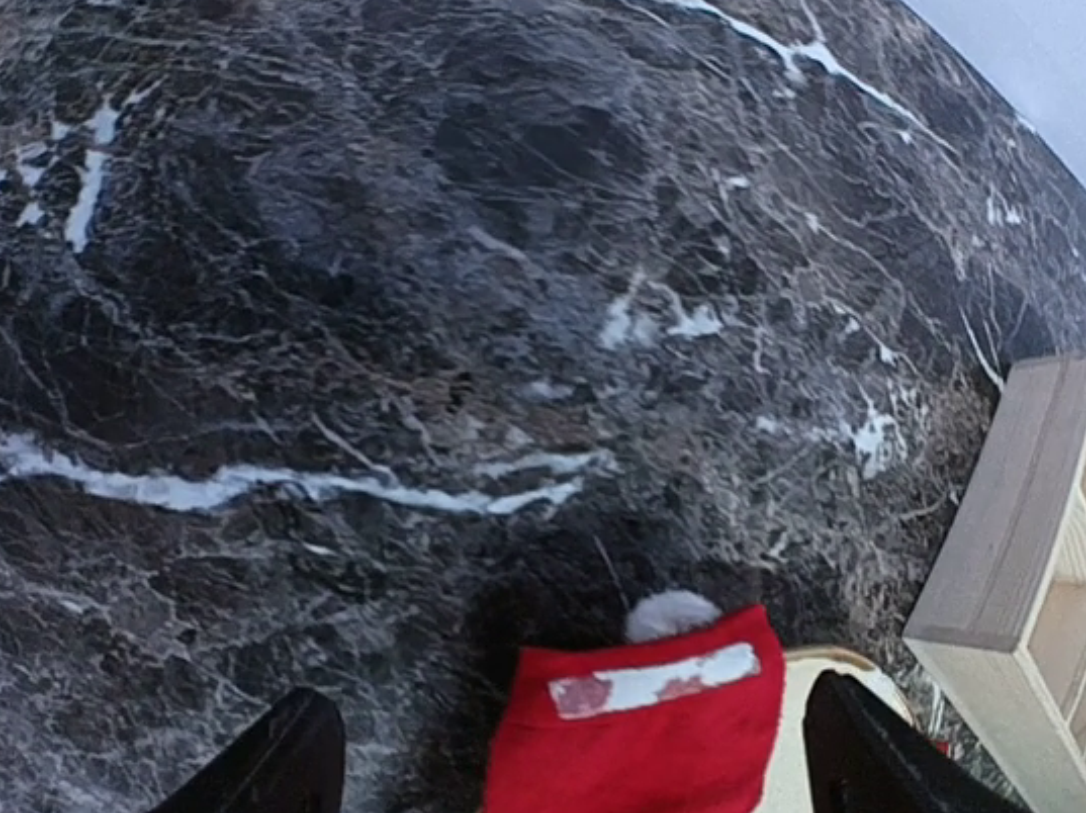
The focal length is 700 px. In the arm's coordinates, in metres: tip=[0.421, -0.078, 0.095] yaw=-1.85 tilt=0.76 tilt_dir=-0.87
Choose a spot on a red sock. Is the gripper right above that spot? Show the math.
Red sock: pixel (642, 739)
Going straight down, the gripper lands at: (418, 624)
Offset right in the image ~ 0.045 m
Offset up in the image ~ -0.029 m
Image right, in the arm's axes = (cos(yaw), sin(yaw)) = (cos(-1.85), sin(-1.85)) = (-0.276, -0.961)
Image up, in the arm's axes = (-sin(yaw), cos(yaw)) = (0.961, -0.276)
Move = offset right * image right + offset up * image up = 0.045 * (-0.276, -0.961) + (-0.029) * (0.961, -0.276) = (-0.040, -0.035) m
New position = tip + move = (0.421, -0.078) + (-0.040, -0.035) = (0.381, -0.113) m
Distance to move = sqrt((-0.040)**2 + (-0.035)**2) = 0.053 m
Lined up (within 0.02 m)? 0.053 >= 0.02, so no
